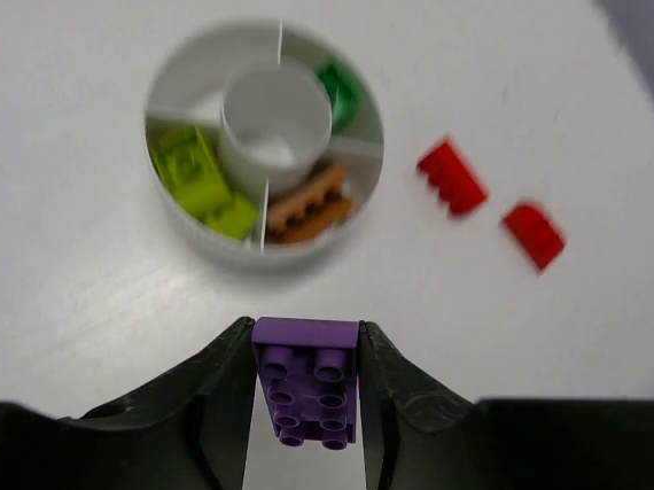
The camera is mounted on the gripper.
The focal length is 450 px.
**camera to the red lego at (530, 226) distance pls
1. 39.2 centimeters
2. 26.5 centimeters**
1.

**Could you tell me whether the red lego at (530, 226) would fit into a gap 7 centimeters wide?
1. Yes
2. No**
1.

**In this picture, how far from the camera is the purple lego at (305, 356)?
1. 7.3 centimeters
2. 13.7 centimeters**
2.

